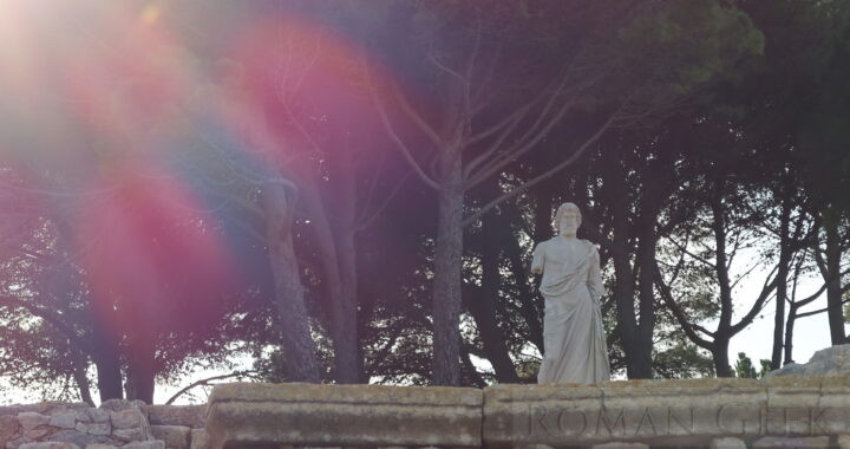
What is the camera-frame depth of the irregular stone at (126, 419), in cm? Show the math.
Opposite edges: (110, 420), (145, 417)
True size across the line of sight ≈ 28.4 cm
Size in pixels = √((145 - 110)² + (420 - 417)²) = 35 px
Focal length ≈ 1320 px
Depth = focal length × true size / size in pixels = 1320 × 28.4 / 35 = 1071.1 cm
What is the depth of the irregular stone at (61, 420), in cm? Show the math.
Opposite edges: (49, 420), (76, 419)
True size across the line of sight ≈ 21.1 cm
Size in pixels = √((76 - 49)² + (420 - 419)²) = 27 px
Depth = focal length × true size / size in pixels = 1320 × 21.1 / 27 = 1031.6 cm
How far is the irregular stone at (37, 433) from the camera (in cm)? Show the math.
Opposite edges: (23, 434), (48, 430)
True size across the line of sight ≈ 20.0 cm
Size in pixels = √((48 - 23)² + (434 - 430)²) = 25 px
Depth = focal length × true size / size in pixels = 1320 × 20.0 / 25 = 1056.0 cm
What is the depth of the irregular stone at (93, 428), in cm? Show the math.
Opposite edges: (76, 429), (111, 429)
True size across the line of sight ≈ 27.8 cm
Size in pixels = 111 - 76 = 35 px
Depth = focal length × true size / size in pixels = 1320 × 27.8 / 35 = 1048.5 cm
